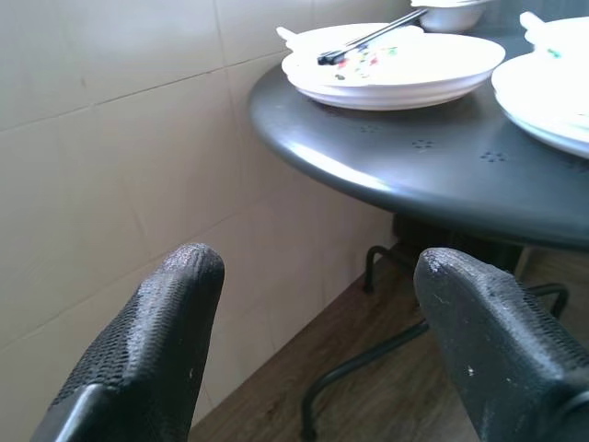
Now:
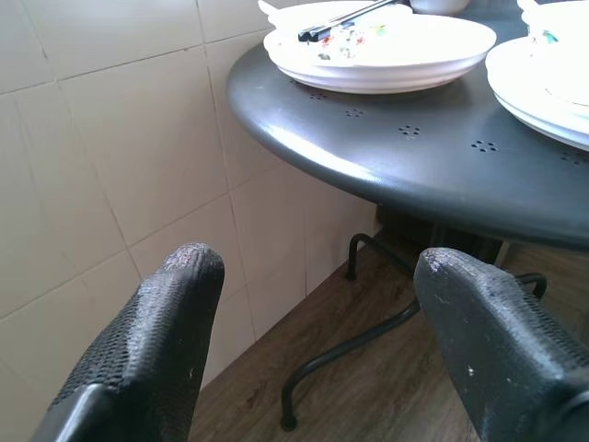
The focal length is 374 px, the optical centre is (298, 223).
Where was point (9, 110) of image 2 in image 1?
[51, 133]
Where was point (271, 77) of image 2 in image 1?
[290, 97]
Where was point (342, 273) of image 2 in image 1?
[360, 285]
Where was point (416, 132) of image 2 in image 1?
[428, 145]
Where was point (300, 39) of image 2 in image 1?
[318, 63]
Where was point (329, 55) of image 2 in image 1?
[345, 76]
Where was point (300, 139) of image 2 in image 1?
[319, 154]
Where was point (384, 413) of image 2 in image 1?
[404, 427]
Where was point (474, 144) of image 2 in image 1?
[484, 155]
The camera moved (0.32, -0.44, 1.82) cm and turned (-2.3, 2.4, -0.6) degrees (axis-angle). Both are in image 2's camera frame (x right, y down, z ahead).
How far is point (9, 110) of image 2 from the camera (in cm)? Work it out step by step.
Match in image 1: (51, 133)
Lens distortion: small
Corrected for the turn = (51, 133) rotated by (2.3, -2.4, 0.6) degrees = (26, 111)
Parallax in x = 26 − 9 = 17 px
Pixels from centre = 26 − 298 = -272 px
Depth = (focal length × move right − pixels from centre × move ahead) / parallax = (374 × 0.32 − (-272) × 1.82) / 17 = (119.68 − (-495.04)) / 17 = 614.72 / 17 = 36.2 cm
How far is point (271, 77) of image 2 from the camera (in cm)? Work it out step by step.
Match in image 1: (290, 97)
Lens distortion: small
Corrected for the turn = (290, 97) rotated by (2.3, -2.4, 0.6) degrees = (275, 80)
Parallax in x = 275 − 271 = 4 px, too small to triangulate
Depth by eye ≈ 38.1 cm
